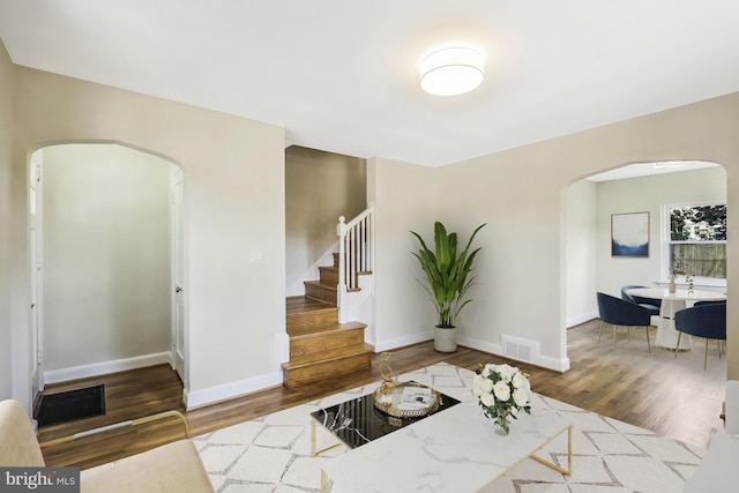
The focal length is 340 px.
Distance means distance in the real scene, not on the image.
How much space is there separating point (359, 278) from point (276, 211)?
4.76 feet

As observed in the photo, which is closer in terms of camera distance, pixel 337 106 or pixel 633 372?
pixel 337 106

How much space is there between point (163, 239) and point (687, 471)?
485 cm

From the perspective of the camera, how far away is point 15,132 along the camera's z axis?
2.20 m

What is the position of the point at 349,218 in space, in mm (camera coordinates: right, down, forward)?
(-327, -449, 5496)

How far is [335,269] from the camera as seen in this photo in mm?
4496

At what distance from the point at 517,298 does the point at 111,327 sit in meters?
4.53

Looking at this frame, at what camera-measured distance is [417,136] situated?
3643 mm

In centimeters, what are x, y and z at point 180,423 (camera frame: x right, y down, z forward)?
(-142, 133, 255)

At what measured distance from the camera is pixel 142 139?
263 cm

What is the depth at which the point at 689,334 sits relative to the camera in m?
3.82

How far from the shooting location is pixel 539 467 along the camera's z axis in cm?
209

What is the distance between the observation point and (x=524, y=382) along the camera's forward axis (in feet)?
5.71

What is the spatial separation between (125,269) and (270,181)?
196 cm

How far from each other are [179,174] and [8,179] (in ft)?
4.46

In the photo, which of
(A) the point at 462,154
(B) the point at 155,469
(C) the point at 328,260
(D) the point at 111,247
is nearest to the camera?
(B) the point at 155,469

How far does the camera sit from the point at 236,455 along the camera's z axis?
7.20 feet

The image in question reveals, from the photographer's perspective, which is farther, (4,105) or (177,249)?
(177,249)

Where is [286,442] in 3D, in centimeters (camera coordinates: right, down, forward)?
(-56, 134, 232)

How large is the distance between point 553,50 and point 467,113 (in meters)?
1.01

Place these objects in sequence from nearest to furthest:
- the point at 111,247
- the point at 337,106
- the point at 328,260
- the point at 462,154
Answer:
the point at 337,106 < the point at 111,247 < the point at 462,154 < the point at 328,260

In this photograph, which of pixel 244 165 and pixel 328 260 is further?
pixel 328 260

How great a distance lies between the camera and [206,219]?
2.91 metres
